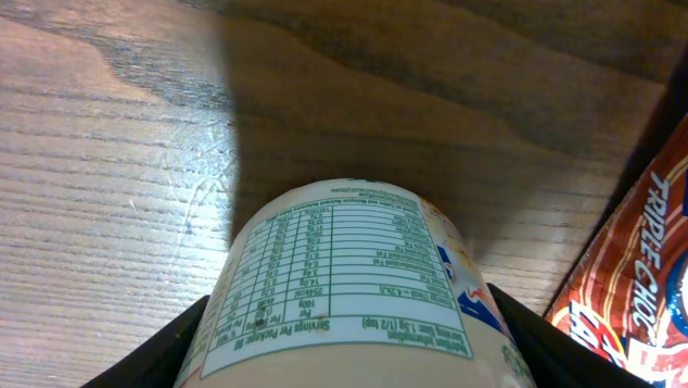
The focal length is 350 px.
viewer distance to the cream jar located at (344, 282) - 0.066m.
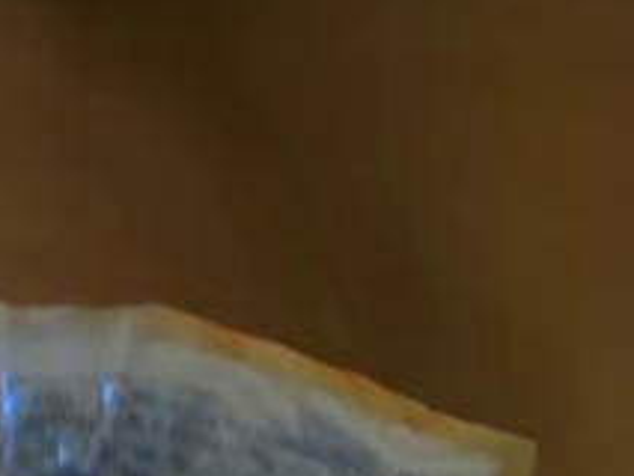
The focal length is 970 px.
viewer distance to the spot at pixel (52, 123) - 0.289m.
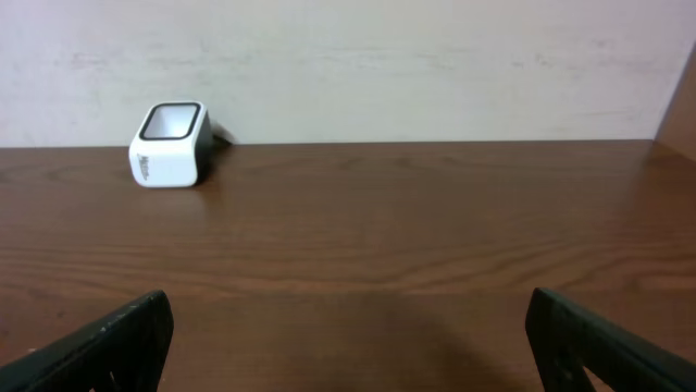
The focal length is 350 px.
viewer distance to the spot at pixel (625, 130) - 0.592m.
